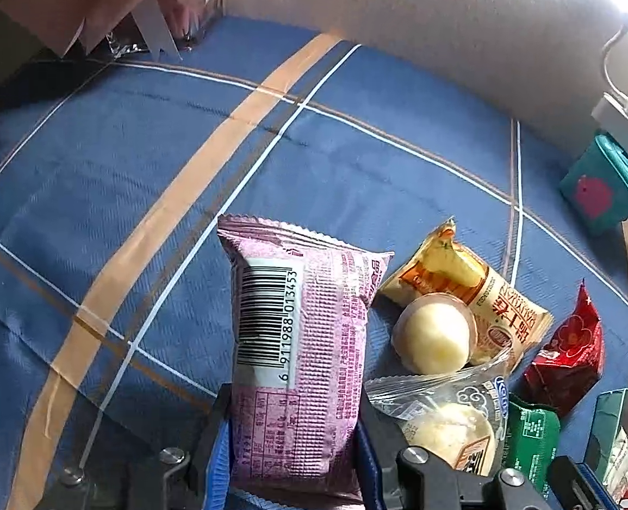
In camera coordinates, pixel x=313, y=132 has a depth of 25 cm.
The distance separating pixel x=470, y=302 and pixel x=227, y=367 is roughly 15 cm.
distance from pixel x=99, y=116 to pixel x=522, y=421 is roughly 40 cm
